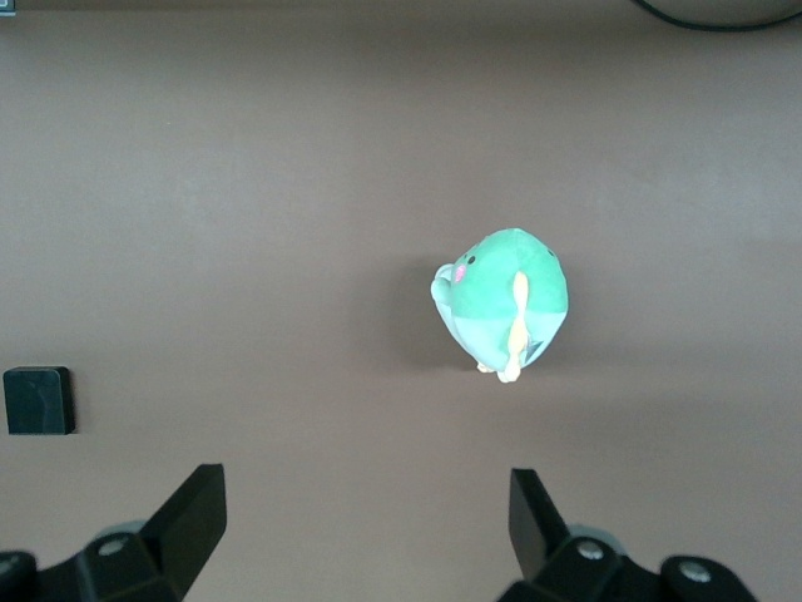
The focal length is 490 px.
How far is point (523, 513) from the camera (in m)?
0.13
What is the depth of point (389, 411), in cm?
59.5
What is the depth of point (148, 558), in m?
0.11
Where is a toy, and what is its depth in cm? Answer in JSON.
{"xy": [503, 297], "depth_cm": 39.7}
